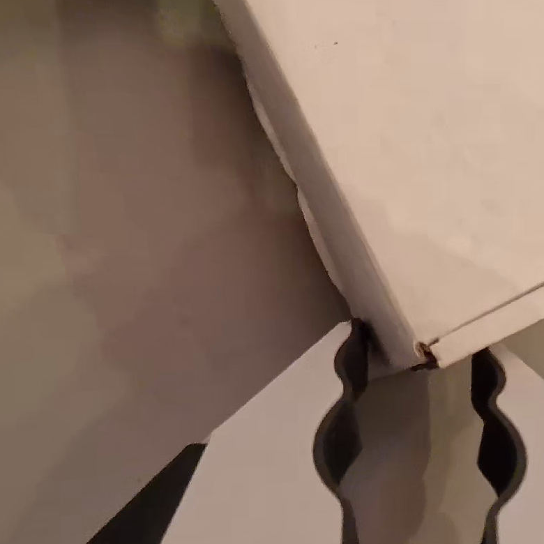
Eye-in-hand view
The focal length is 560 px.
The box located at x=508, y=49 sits 5 inches from the camera.
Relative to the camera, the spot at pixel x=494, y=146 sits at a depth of 4 inches.
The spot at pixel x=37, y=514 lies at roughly 6 inches from the camera.
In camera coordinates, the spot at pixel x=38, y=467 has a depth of 6 inches.
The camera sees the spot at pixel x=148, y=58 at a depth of 7 inches.
